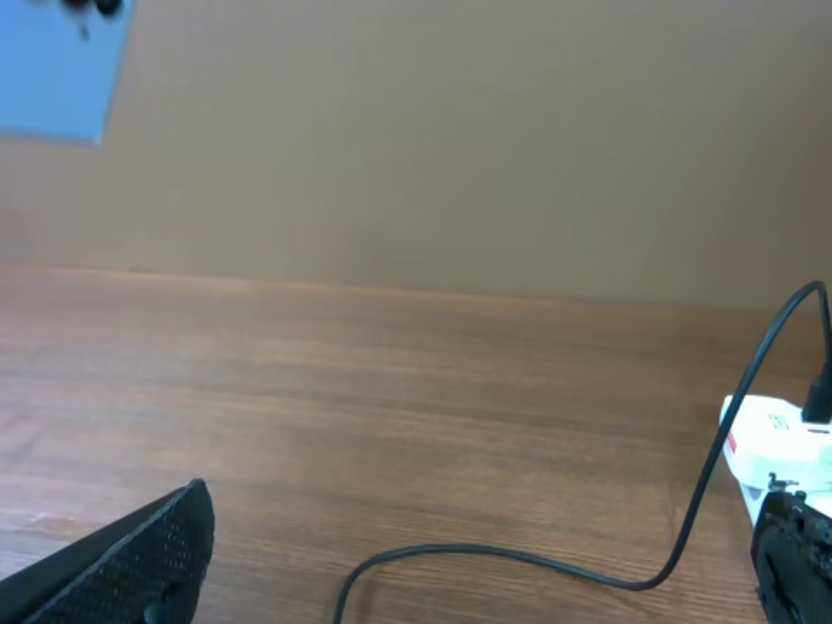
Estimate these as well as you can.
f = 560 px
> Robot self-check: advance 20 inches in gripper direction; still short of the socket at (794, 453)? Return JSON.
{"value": false}
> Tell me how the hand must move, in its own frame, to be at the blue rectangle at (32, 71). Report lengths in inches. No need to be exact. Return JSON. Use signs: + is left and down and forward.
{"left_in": 7, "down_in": -3, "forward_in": 6}
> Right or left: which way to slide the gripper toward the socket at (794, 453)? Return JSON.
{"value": "right"}
